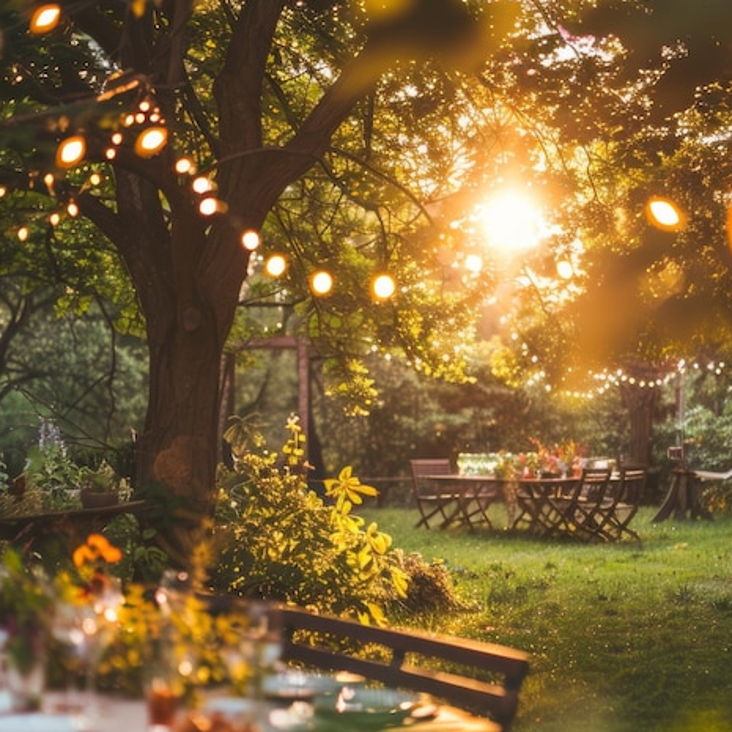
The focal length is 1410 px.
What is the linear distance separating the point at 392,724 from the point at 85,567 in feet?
3.79

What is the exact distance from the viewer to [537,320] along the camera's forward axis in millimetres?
11113

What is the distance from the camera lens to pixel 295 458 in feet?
33.7

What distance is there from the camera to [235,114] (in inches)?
355

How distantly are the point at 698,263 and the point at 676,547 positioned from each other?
27.5ft

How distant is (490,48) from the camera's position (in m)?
8.75

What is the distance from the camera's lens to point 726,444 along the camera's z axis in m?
24.3

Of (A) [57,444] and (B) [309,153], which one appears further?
(A) [57,444]

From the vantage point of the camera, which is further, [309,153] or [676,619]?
[676,619]

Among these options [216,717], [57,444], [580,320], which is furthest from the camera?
[57,444]

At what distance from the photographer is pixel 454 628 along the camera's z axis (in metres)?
10.5

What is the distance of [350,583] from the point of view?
9.46 meters

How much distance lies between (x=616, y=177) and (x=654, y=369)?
12504 millimetres

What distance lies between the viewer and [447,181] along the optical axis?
12.8 meters

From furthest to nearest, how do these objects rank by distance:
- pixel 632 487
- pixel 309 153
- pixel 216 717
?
1. pixel 632 487
2. pixel 309 153
3. pixel 216 717

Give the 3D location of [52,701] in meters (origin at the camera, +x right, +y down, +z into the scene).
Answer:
(-0.77, 0.82, 3.41)

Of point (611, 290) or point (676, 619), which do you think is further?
point (676, 619)

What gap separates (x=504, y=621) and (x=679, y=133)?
12.9 ft

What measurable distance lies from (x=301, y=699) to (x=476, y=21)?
534 centimetres

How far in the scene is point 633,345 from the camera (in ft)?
31.2

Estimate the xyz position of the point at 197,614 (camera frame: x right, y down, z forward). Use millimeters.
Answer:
(-434, 641, 3601)

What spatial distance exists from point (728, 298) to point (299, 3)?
4646 millimetres

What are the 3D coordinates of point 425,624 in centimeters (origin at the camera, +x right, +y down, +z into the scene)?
(46, 196, 1065)
